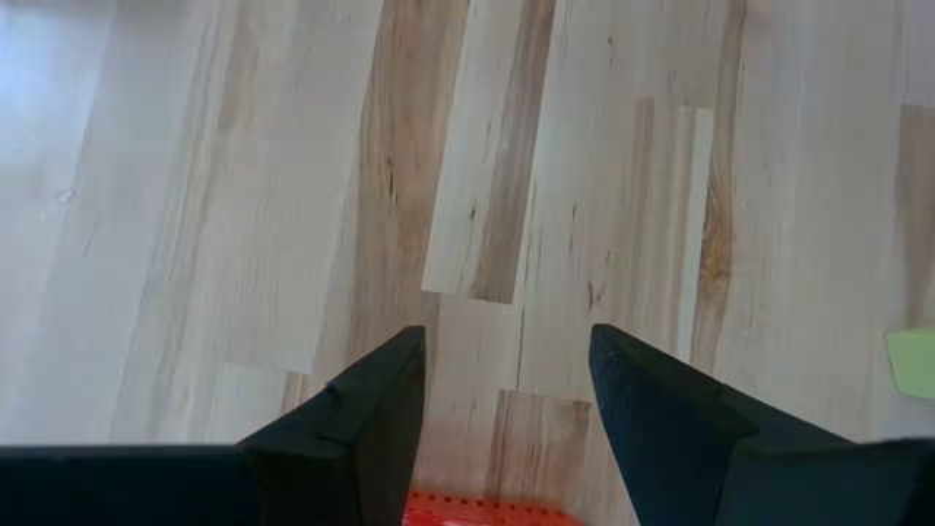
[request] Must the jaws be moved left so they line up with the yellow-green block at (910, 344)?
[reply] no
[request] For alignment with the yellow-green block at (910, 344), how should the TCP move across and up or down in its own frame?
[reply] 19.2 centimeters to the right / 5.2 centimeters down
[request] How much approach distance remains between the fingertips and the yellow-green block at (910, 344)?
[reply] approximately 9.5 centimeters
